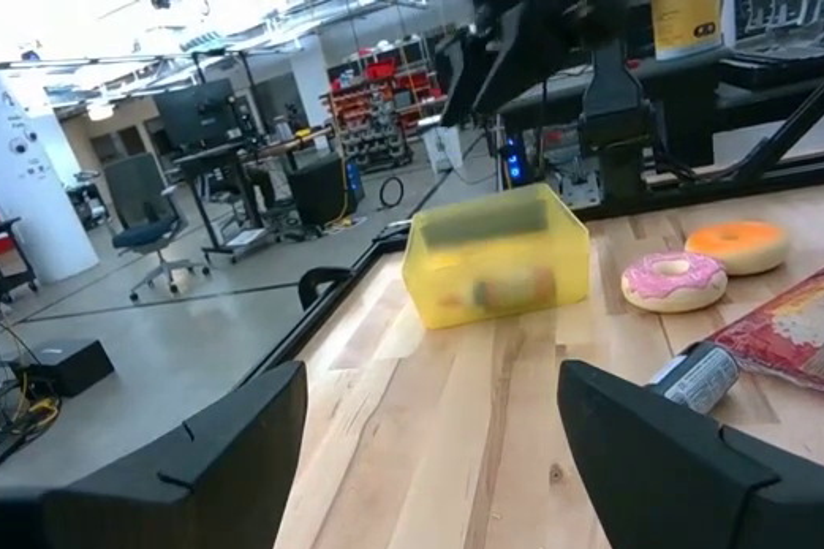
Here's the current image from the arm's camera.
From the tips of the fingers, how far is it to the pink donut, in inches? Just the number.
15.8
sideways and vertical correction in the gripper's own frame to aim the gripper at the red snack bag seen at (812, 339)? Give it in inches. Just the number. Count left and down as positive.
(-10.5, 3.5)
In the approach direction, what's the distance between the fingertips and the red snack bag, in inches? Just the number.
8.1
